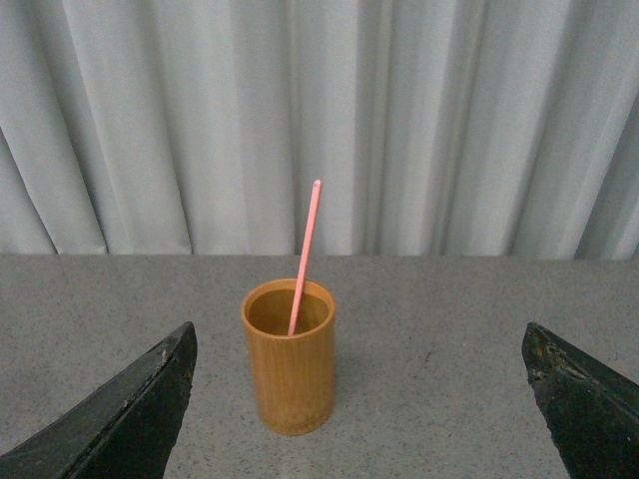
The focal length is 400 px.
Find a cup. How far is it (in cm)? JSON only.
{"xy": [292, 366], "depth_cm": 32.9}
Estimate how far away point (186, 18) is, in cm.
50.4
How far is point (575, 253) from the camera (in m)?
0.691
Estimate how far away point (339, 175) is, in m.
0.600
